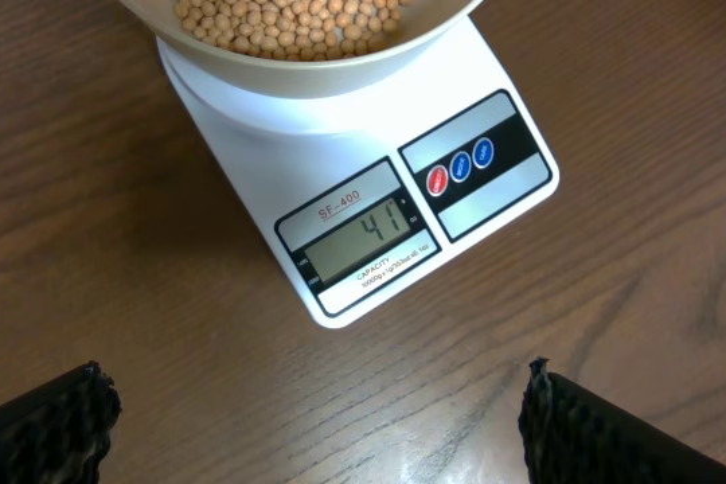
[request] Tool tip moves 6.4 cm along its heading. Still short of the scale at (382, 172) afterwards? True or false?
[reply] True
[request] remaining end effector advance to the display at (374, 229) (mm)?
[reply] 126
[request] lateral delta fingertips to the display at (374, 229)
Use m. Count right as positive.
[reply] +0.026
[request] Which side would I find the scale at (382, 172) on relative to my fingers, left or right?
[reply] right
